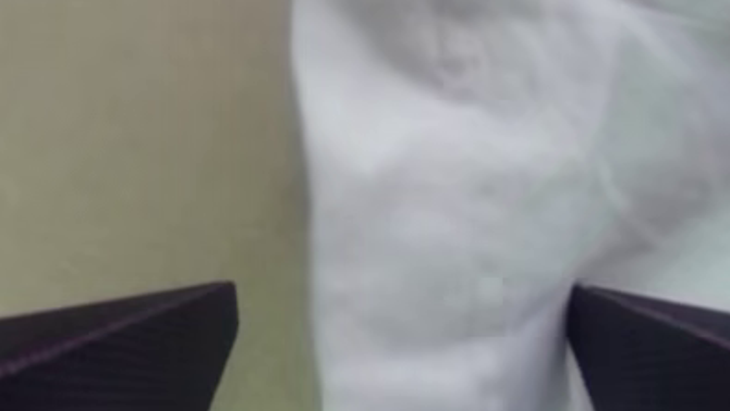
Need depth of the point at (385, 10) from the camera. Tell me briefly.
The estimated depth of the point at (385, 10) from the camera is 0.116 metres.
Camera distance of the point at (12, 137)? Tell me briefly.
Seen from the camera, the point at (12, 137) lies at a depth of 0.131 metres.
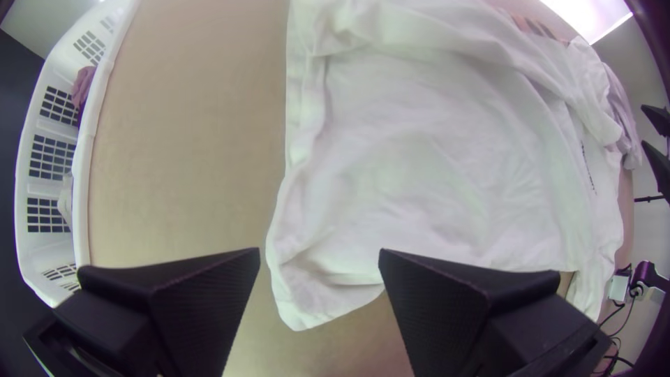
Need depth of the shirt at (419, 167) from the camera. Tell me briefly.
The estimated depth of the shirt at (419, 167) from the camera is 0.178 metres.
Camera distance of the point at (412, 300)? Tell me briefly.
Seen from the camera, the point at (412, 300) lies at a depth of 0.077 metres.
